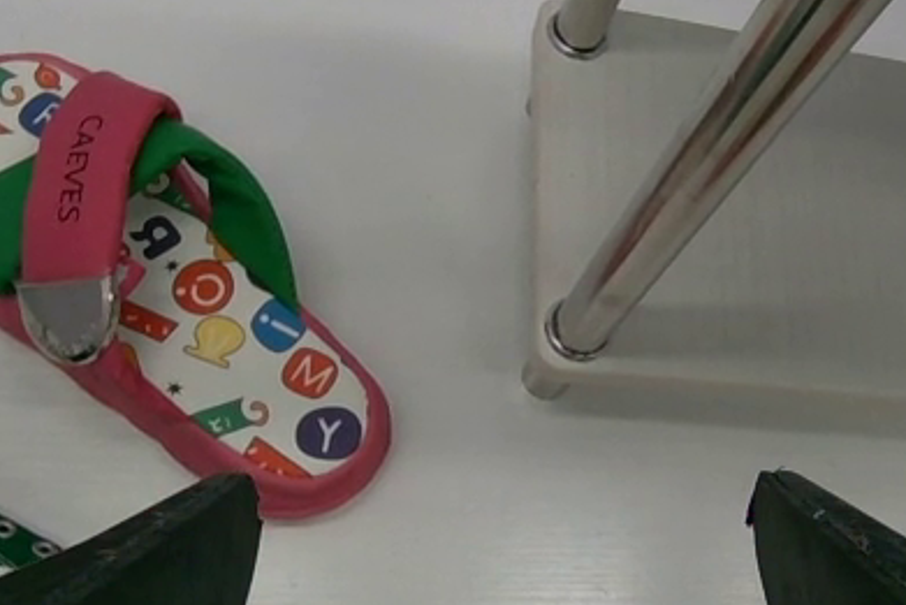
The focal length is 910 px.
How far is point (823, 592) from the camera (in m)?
0.12
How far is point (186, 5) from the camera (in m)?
0.48
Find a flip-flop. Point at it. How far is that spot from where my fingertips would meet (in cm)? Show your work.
Where the fingertips would meet: pixel (503, 489), depth ≈ 14.9 cm
Flip-flop: pixel (144, 274), depth ≈ 39.2 cm
Forward = object depth − fingertip depth = 39.2 − 14.9 = 24.3 cm
Right of the fingertips ≈ -16.5 cm
Down from the fingertips ≈ -6.7 cm
Straight-line distance = √(forward² + right² + down²) = √(24.3² + (-16.5)² + (-6.7)²) = 30.1 cm
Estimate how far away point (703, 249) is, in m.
0.43
